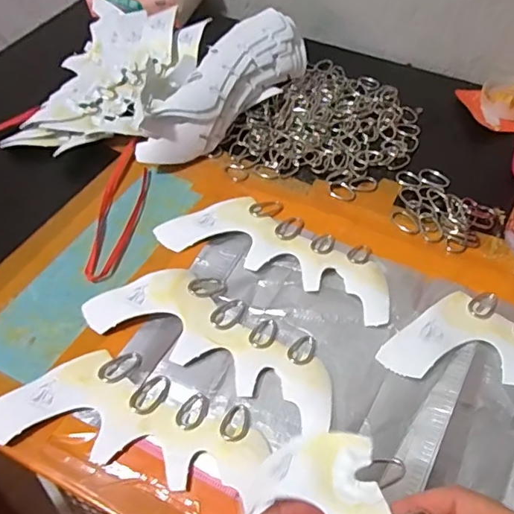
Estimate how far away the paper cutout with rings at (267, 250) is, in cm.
47.3
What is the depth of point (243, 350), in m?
0.41
